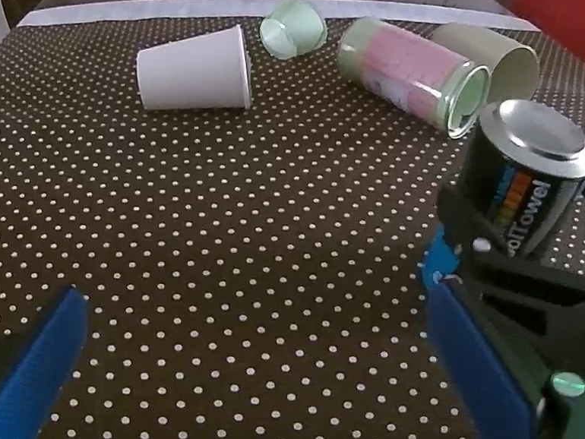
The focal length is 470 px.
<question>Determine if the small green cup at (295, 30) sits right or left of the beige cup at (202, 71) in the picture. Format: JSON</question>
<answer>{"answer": "right"}</answer>
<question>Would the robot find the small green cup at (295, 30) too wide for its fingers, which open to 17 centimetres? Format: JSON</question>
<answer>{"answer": false}</answer>
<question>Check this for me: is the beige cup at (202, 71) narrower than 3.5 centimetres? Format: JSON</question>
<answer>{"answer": false}</answer>
